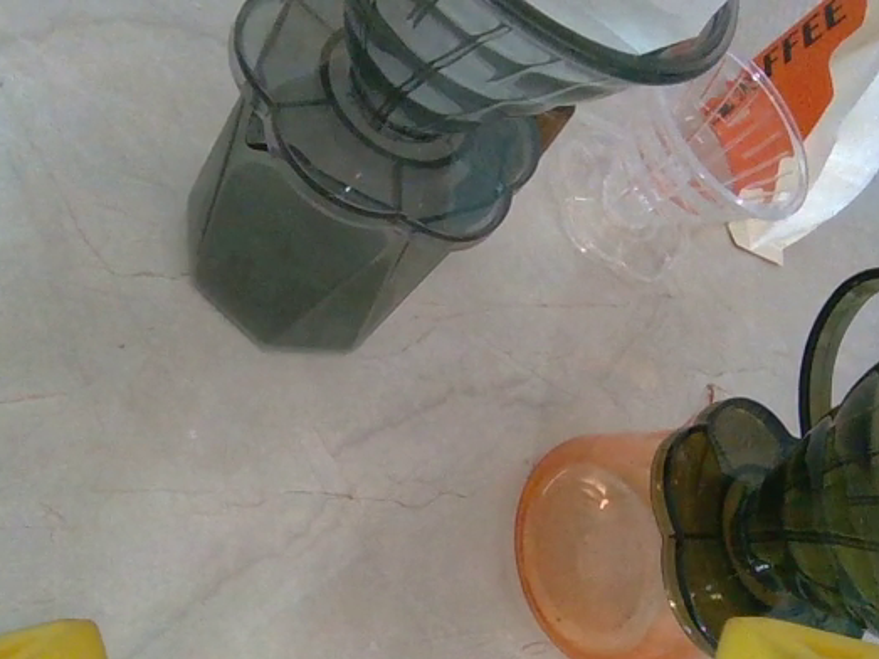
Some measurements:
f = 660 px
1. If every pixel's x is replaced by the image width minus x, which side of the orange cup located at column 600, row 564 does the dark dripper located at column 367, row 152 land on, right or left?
right
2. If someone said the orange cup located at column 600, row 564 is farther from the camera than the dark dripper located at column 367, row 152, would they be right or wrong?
right
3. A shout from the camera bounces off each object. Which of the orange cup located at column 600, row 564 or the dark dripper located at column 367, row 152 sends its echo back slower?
the orange cup
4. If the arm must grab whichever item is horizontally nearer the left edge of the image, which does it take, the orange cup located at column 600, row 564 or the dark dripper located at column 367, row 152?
the dark dripper
